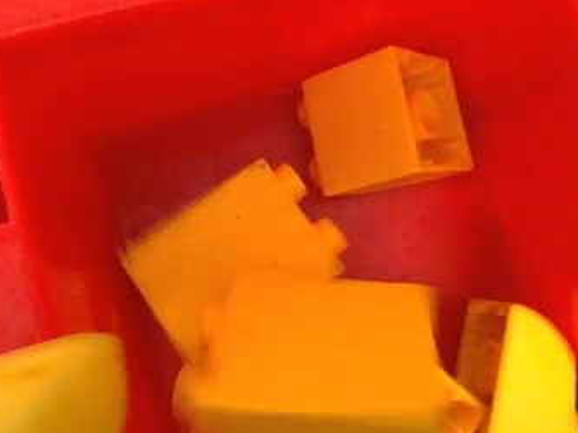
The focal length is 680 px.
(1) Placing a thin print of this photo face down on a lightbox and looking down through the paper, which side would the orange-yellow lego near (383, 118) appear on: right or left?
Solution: Left
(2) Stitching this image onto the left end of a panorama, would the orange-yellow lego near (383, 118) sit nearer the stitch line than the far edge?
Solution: Yes
